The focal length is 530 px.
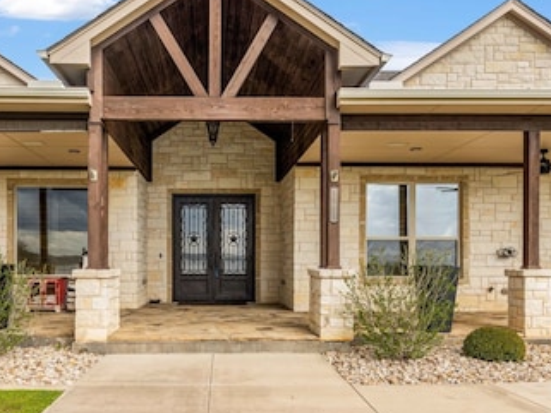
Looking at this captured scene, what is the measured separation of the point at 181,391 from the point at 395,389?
2017 millimetres

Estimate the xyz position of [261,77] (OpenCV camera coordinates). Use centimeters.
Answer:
(-27, -212, 927)

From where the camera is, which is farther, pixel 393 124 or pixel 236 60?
pixel 236 60

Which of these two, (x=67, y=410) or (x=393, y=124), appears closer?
(x=67, y=410)

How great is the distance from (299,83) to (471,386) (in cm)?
513

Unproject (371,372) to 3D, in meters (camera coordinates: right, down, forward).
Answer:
(1.00, 1.76, 5.59)

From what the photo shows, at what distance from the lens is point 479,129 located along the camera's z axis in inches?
301

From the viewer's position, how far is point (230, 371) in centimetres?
550

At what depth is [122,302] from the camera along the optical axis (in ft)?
30.7

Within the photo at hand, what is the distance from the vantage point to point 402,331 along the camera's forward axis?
6068 millimetres

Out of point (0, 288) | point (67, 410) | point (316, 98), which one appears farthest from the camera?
point (316, 98)

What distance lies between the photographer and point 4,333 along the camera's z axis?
18.6ft

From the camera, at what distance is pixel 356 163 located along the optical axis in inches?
411

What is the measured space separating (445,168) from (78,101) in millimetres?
7079

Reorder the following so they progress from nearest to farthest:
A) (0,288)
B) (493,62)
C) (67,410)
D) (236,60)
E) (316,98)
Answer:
(67,410) < (0,288) < (316,98) < (236,60) < (493,62)

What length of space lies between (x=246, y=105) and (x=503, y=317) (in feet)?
19.0

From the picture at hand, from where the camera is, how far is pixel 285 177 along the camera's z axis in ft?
33.8

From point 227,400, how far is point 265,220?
6502mm

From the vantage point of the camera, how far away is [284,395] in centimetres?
467

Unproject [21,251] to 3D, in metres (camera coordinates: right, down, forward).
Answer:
(-5.07, 0.88, 10.09)

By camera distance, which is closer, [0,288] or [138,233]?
[0,288]

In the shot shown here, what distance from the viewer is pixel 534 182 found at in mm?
7416

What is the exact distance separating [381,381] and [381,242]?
5405mm
